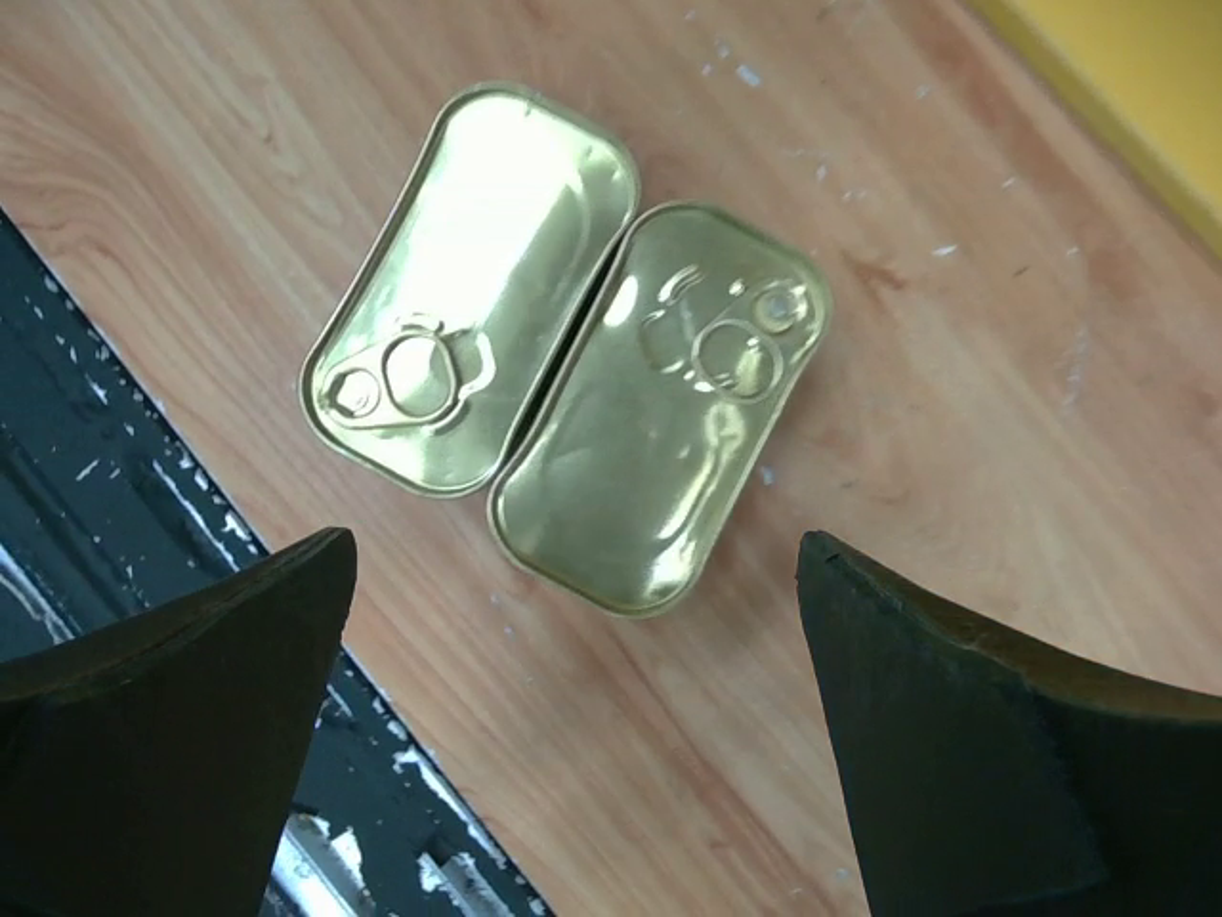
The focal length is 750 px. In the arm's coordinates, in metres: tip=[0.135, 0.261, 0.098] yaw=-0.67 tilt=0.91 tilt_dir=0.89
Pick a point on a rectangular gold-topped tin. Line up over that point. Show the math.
Rectangular gold-topped tin: pixel (426, 371)
Spot straight below the gripper: (577, 539)
Gap right in the picture ~ -0.037 m
Gap up in the picture ~ 0.041 m
Picture right, in the arm's axes = (cos(yaw), sin(yaw)) = (cos(-0.67), sin(-0.67)) = (0.784, -0.621)
Picture up, in the arm's axes = (-sin(yaw), cos(yaw)) = (0.621, 0.784)
Move = gap right * picture right + gap up * picture up = -0.037 * (0.784, -0.621) + 0.041 * (0.621, 0.784) = (-0.004, 0.055) m
Goal = tip + move = (0.135, 0.261) + (-0.004, 0.055) = (0.131, 0.316) m
Length of the move = sqrt((-0.004)**2 + 0.055**2) = 0.055 m
Lined up before the move (within 0.02 m)? 0.055 >= 0.02, so no
